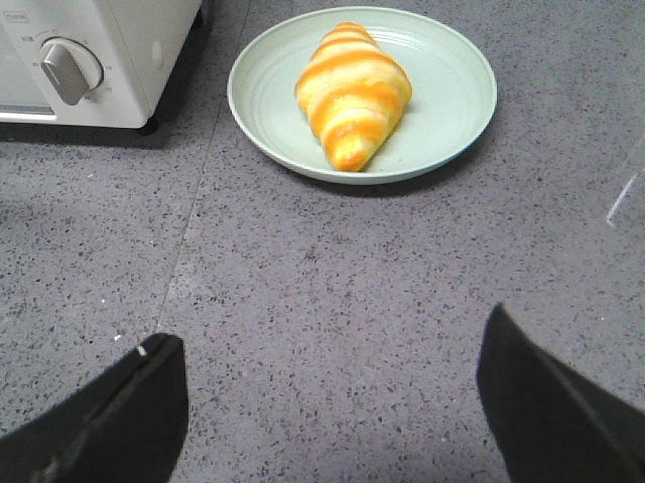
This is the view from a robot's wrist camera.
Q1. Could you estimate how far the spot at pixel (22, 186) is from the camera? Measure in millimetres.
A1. 352 millimetres from the camera.

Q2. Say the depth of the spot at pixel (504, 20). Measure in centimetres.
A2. It's about 46.3 centimetres away.

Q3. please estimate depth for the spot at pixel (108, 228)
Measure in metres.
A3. About 0.328 metres.

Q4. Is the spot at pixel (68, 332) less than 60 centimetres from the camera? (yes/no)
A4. Yes

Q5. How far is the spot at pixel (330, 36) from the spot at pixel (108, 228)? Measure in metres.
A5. approx 0.214 metres

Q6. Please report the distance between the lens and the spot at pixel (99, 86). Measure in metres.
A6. It's about 0.315 metres away.

